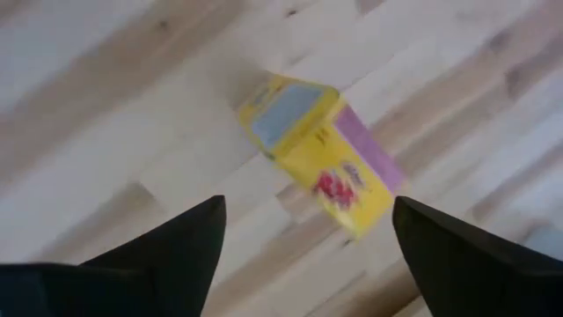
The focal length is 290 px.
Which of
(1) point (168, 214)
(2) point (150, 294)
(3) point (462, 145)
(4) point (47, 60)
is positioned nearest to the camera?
(2) point (150, 294)

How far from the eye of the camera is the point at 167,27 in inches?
7.99

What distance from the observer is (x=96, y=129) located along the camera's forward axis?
8.24 inches

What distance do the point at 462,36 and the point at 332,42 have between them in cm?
13.5

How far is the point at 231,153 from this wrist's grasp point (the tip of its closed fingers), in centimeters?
14.9

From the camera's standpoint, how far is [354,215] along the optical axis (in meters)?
0.159

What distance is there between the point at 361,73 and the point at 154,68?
0.566 feet

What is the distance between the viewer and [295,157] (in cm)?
14.2

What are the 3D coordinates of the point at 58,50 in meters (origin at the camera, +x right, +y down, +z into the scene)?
(-0.150, -0.073, 0.189)

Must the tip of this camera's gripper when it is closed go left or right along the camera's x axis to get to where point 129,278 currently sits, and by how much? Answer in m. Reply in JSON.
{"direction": "left", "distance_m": 0.038}

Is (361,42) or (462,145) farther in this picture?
(462,145)

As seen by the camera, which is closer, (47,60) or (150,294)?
(150,294)

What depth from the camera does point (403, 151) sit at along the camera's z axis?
0.974ft

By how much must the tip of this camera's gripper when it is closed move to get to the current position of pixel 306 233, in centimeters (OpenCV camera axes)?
(1.4, 5.8, 18.4)

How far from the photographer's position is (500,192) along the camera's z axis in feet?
1.181

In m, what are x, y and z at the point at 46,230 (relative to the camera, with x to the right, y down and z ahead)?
(-0.180, 0.054, 0.215)

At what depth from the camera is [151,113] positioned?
0.217 meters

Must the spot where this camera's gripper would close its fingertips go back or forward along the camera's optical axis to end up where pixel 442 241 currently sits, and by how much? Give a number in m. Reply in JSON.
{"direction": "back", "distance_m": 0.032}

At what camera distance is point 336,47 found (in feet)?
0.791

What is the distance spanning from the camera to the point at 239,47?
0.221m

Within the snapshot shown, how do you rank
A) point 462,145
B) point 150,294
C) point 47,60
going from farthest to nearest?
point 462,145, point 47,60, point 150,294

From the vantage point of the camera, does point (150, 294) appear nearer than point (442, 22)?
Yes

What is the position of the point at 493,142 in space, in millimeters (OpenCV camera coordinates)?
(245, -20, 328)

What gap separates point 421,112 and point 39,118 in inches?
12.76

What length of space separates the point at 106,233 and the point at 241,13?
20.4cm

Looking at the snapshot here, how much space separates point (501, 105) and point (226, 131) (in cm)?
30.1

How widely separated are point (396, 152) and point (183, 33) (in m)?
0.226
